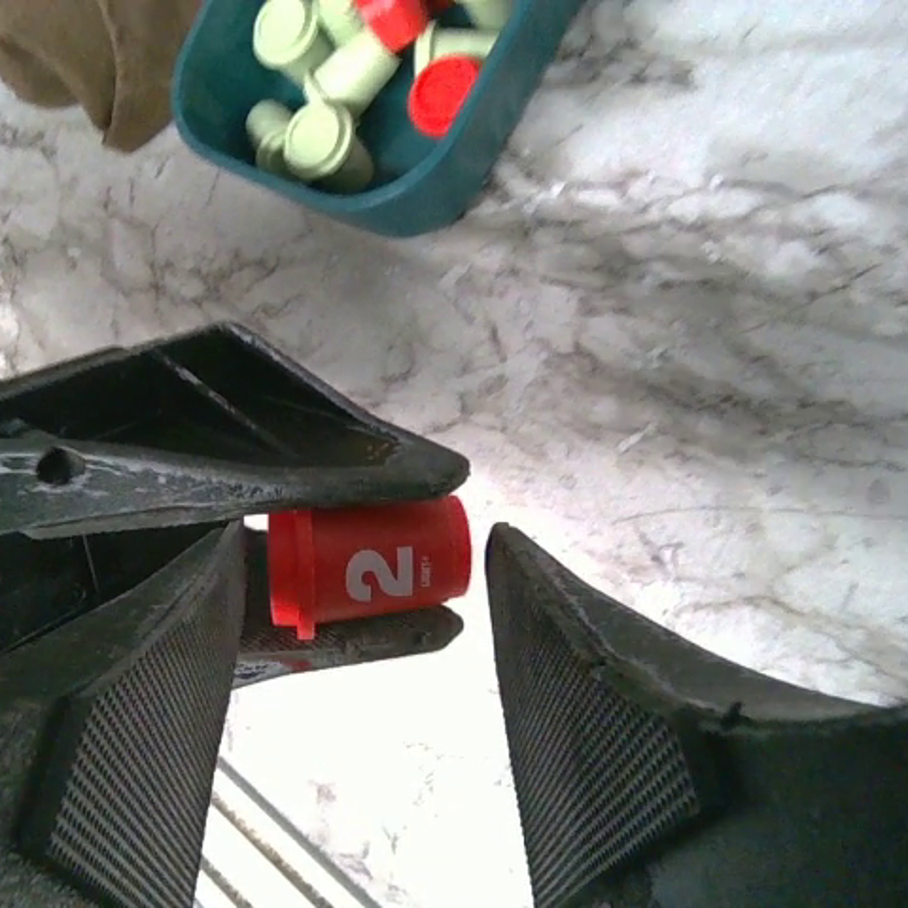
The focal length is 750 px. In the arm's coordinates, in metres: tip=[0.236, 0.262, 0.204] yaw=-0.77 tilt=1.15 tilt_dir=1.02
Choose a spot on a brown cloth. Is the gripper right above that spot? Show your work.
Brown cloth: pixel (97, 55)
Where the gripper would land: (359, 550)
Gap right in the image ~ -0.204 m
Gap up in the image ~ 0.275 m
Image right, in the arm's axes = (cos(yaw), sin(yaw)) = (cos(-0.77), sin(-0.77)) = (0.718, -0.696)
Image up, in the arm's axes = (-sin(yaw), cos(yaw)) = (0.696, 0.718)
Move = gap right * image right + gap up * image up = -0.204 * (0.718, -0.696) + 0.275 * (0.696, 0.718) = (0.045, 0.339) m
Target = tip + move = (0.236, 0.262) + (0.045, 0.339) = (0.281, 0.601) m
Length of the move = sqrt(0.045**2 + 0.339**2) = 0.342 m
Lined up (within 0.02 m)? 0.342 >= 0.02, so no
